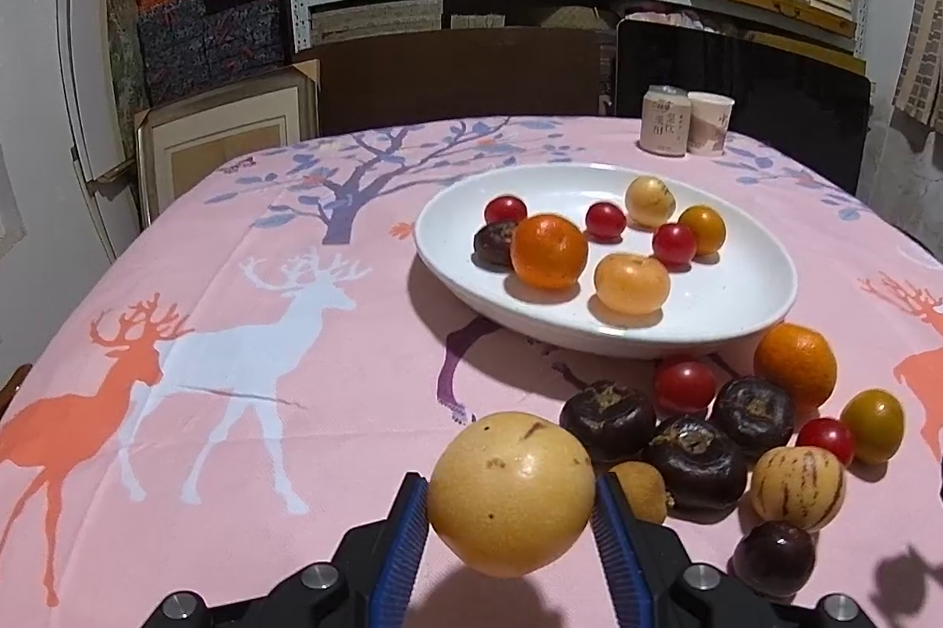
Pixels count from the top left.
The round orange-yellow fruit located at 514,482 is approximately four centimetres in width.
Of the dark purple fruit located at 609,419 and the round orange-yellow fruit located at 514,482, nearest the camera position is the round orange-yellow fruit.
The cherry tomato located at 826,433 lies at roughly eighteen centimetres from the camera.
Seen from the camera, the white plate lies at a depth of twenty-nine centimetres.
